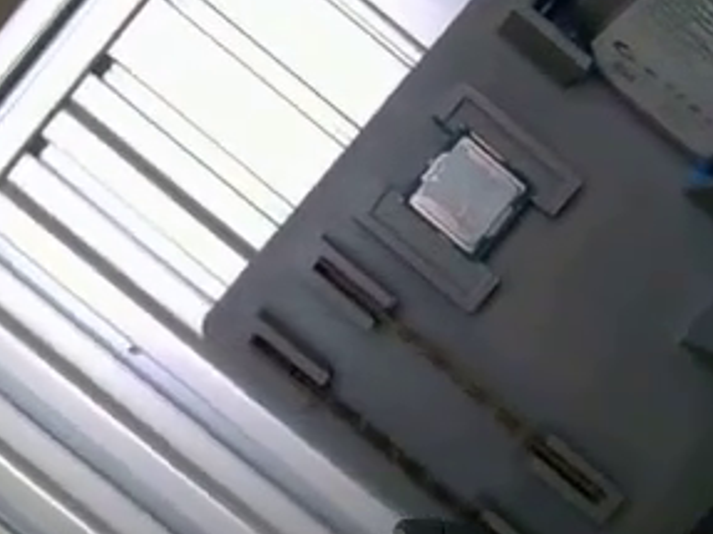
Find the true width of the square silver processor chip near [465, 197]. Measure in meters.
0.036 meters
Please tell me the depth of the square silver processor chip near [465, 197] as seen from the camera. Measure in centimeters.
35.7 centimeters
